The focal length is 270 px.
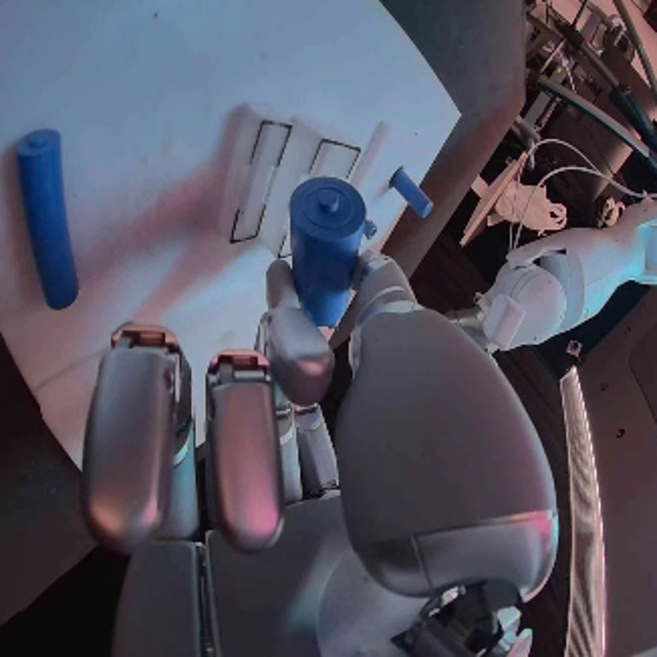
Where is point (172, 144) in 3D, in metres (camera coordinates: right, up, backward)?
(-0.061, 0.057, -0.087)

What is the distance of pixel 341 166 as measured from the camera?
14.7cm

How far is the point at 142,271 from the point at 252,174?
2.50 inches

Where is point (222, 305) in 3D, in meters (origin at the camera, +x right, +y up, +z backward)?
(-0.074, 0.013, -0.182)

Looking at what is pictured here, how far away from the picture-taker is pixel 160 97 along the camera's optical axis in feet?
0.234

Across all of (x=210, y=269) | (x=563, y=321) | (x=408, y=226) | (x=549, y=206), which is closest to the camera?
(x=210, y=269)

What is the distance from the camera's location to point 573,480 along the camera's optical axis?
1317 millimetres

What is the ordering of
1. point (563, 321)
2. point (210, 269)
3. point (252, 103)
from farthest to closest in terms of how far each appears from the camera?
point (563, 321)
point (210, 269)
point (252, 103)

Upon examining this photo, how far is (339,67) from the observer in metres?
0.116

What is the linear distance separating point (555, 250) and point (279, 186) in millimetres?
371

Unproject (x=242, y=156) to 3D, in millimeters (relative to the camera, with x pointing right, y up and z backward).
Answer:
(-39, 62, -110)

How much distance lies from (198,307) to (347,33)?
0.151 metres

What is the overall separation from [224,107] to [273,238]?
6.8 centimetres

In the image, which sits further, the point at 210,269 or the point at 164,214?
the point at 210,269

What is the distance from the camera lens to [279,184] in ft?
0.419

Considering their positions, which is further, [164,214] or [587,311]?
[587,311]

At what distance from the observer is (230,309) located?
0.193m

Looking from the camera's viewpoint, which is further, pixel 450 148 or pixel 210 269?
pixel 450 148

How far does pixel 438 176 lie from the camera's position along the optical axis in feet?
1.164

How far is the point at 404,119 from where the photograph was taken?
0.620 ft

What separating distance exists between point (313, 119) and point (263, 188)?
0.140ft

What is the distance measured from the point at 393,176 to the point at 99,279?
0.228 metres

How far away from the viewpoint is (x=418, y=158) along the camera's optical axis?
25.4cm
